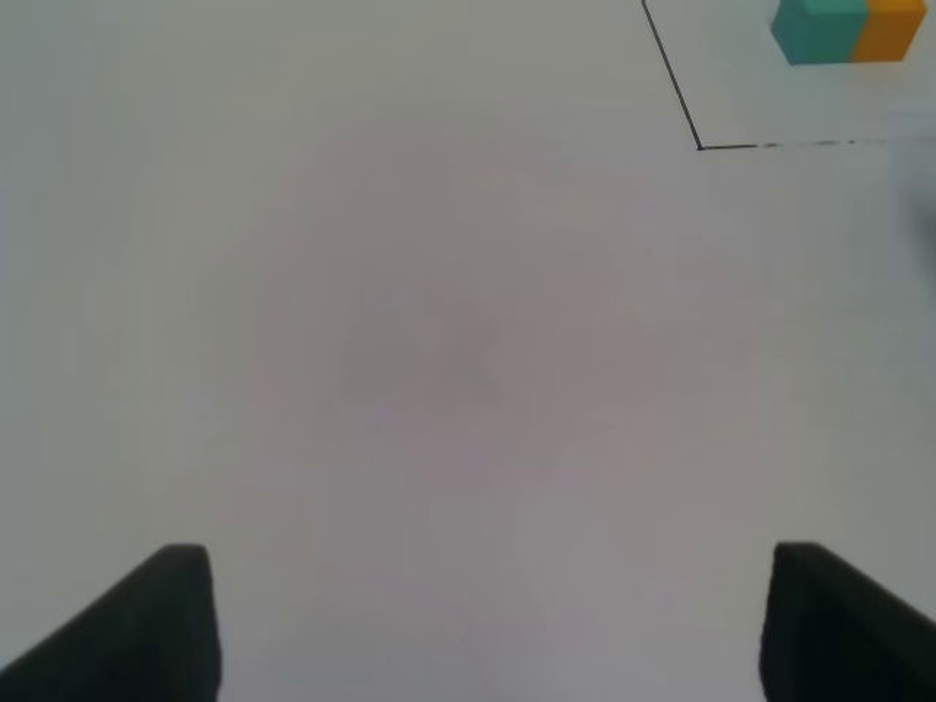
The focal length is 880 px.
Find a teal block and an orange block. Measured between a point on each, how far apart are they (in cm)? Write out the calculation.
Teal block: pixel (813, 29), depth ≈ 53.9 cm
Orange block: pixel (892, 25), depth ≈ 54.0 cm
Difference in the image plane ≈ 4.9 cm
Depth difference = 54.0 − 53.9 = 0.1 cm
Straight-line distance = √(difference in the image plane² + depth difference²) = √(4.9² + 0.1²) = 4.9 cm
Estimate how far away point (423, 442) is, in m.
0.385
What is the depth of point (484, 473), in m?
0.377
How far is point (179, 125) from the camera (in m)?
0.499
